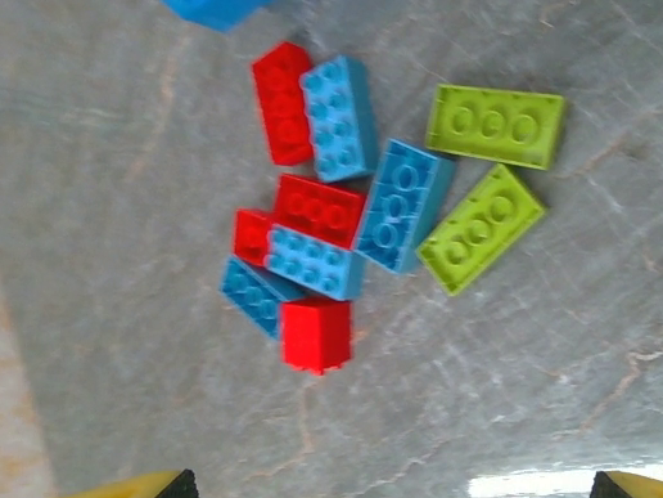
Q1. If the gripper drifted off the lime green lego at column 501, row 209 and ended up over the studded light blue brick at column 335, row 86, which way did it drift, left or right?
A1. Left.

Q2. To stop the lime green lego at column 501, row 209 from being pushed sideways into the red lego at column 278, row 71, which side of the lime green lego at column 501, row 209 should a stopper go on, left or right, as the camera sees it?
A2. Left.

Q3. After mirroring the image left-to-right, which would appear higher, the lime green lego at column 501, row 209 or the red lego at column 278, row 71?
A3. The red lego.

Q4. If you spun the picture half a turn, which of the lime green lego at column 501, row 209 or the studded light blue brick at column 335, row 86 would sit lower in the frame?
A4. The studded light blue brick.

